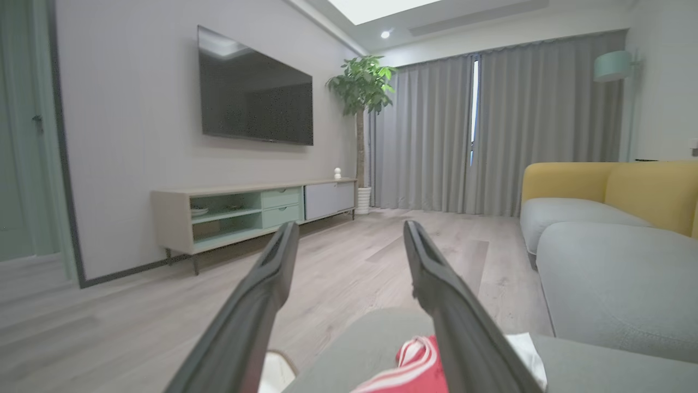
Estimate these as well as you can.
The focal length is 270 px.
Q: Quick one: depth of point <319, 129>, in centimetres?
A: approx. 304.0 cm
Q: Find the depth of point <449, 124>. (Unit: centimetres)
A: approx. 355.5 cm
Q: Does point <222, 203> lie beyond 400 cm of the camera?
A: no
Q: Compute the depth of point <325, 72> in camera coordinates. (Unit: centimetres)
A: approx. 307.8 cm
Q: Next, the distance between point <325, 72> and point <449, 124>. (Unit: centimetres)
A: approx. 174.3 cm
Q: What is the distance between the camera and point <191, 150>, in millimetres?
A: approx. 1866 mm
